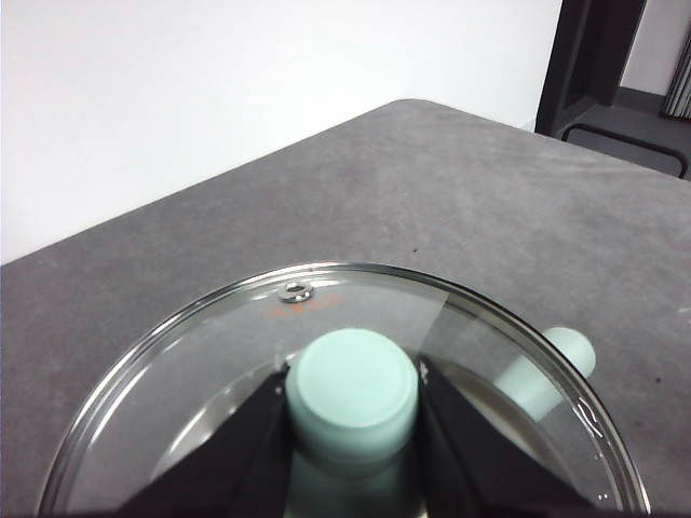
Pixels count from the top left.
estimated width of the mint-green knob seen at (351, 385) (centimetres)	2.7
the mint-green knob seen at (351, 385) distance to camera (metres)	0.101
